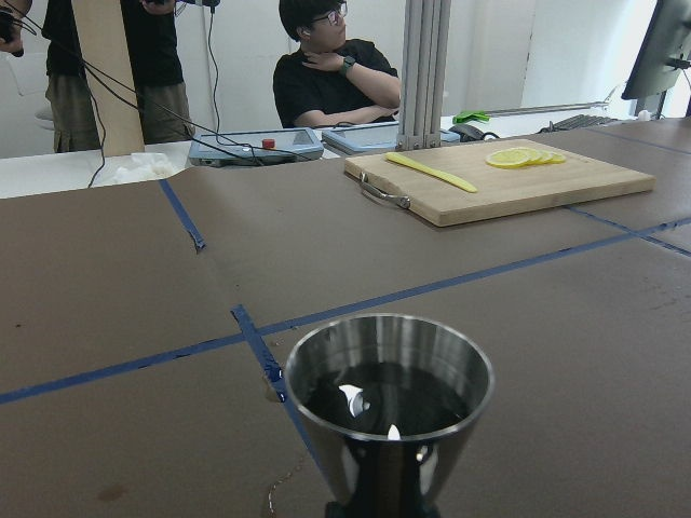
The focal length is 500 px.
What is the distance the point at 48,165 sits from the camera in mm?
1108

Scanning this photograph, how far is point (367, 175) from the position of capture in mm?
640

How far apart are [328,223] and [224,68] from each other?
219.2cm

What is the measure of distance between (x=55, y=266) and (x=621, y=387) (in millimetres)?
447

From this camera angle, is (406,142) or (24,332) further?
(406,142)

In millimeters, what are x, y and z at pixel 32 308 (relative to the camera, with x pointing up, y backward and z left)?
(-35, -377, 235)

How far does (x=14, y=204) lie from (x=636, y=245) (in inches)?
26.54

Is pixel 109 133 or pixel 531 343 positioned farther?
pixel 109 133

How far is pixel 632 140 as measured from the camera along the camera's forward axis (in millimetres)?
898

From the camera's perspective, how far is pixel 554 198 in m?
0.570

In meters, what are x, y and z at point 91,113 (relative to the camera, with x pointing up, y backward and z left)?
(0.428, -1.447, 0.735)

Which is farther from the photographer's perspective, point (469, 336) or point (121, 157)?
point (121, 157)

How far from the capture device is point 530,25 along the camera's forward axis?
240.4cm

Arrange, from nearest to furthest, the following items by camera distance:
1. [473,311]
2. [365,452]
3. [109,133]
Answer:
[365,452] < [473,311] < [109,133]

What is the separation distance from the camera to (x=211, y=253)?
46.6 cm

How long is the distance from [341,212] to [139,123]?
2.671ft

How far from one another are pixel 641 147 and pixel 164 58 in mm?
1269

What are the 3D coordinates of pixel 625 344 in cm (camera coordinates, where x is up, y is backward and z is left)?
(-5.6, -33.7, -18.8)

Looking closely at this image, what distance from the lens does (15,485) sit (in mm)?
235

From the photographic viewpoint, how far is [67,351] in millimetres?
329

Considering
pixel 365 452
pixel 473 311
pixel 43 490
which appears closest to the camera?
pixel 365 452

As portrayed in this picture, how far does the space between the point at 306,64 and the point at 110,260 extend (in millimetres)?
1527

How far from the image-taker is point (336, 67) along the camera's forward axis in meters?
1.796
